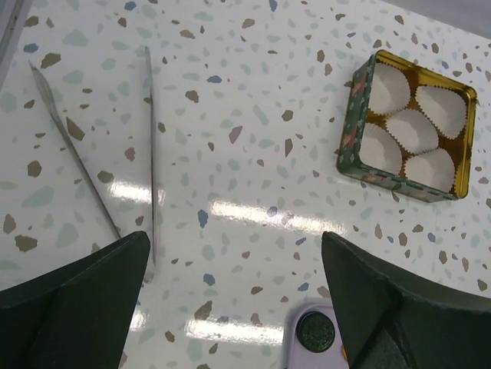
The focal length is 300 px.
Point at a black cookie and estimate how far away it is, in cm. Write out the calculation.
Pixel: (315, 330)
Edge pixels: (302, 318), (329, 346)
Apparent span = √((329 - 302)² + (346 - 318)²) = 39 px
Real span ≈ 4.9 cm
Distance = focal length × real span / apparent span = 300 × 4.9 / 39 = 37.7 cm
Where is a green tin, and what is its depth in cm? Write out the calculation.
Pixel: (353, 131)
Edge pixels: (345, 115), (473, 139)
Apparent span = √((473 - 345)² + (139 - 115)²) = 130 px
Real span ≈ 18.2 cm
Distance = focal length × real span / apparent span = 300 × 18.2 / 130 = 42.0 cm
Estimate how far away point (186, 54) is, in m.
0.397
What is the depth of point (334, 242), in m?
0.128
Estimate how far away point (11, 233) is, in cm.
31.9
